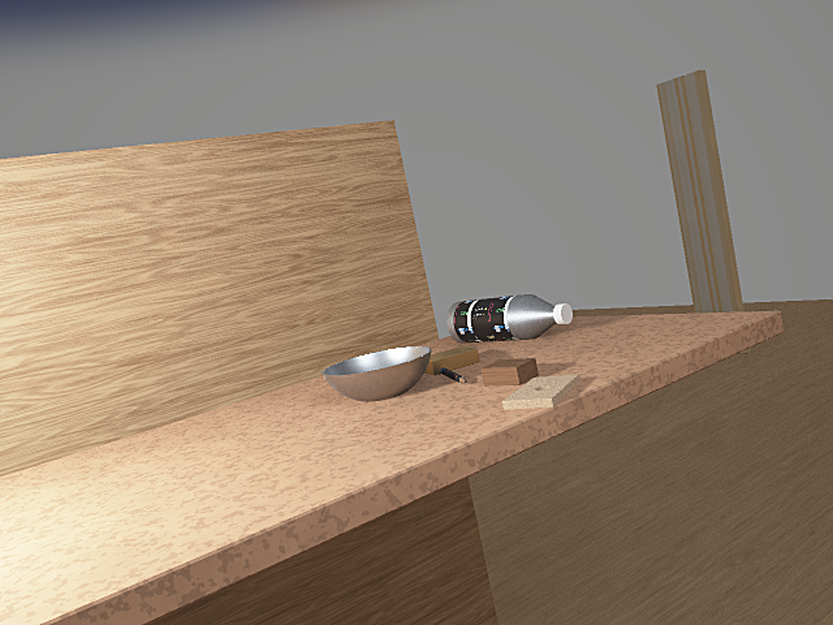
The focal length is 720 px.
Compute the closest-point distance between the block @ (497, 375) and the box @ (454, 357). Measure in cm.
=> 11.6 cm
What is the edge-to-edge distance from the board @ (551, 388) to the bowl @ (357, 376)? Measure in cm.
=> 14.6 cm
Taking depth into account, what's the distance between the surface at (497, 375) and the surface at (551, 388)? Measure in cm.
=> 10.9 cm
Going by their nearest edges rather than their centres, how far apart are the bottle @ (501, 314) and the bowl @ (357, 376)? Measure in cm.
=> 18.3 cm
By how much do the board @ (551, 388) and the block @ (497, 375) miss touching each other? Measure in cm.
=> 2.1 cm
